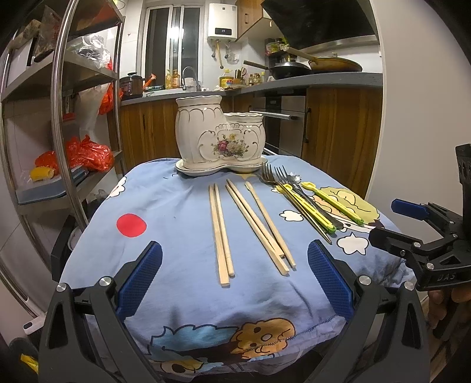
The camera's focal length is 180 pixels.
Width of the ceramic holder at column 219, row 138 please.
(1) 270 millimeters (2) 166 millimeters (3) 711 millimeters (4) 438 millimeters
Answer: (2) 166 millimeters
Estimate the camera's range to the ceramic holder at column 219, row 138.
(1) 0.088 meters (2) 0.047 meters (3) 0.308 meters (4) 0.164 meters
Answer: (3) 0.308 meters
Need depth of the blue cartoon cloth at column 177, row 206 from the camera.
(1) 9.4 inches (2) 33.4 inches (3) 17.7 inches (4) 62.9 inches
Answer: (1) 9.4 inches
